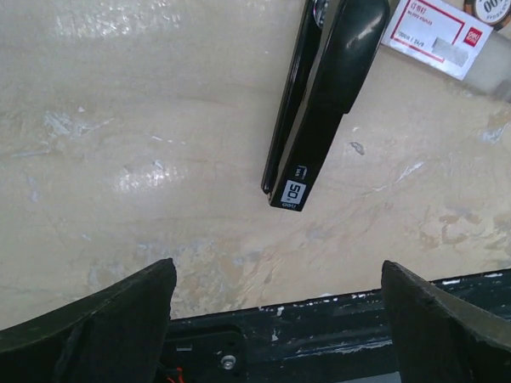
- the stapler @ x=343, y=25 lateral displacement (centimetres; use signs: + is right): 3.1
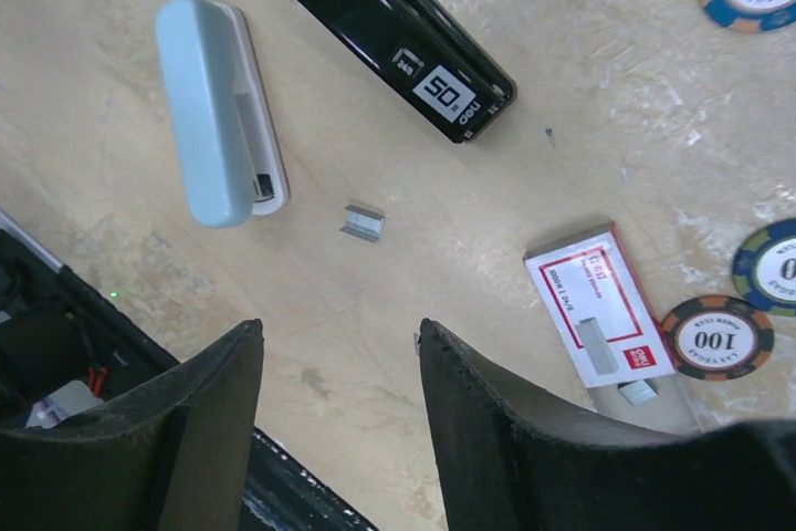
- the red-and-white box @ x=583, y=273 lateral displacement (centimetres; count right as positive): 10.3
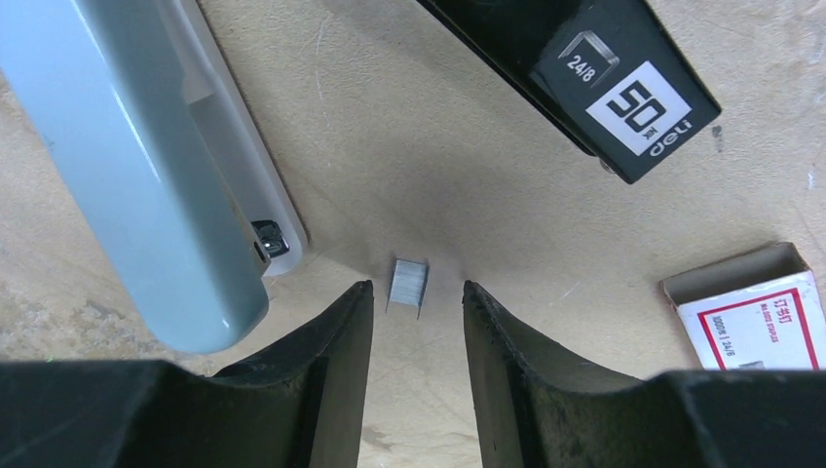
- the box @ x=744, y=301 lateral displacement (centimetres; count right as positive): 10.2
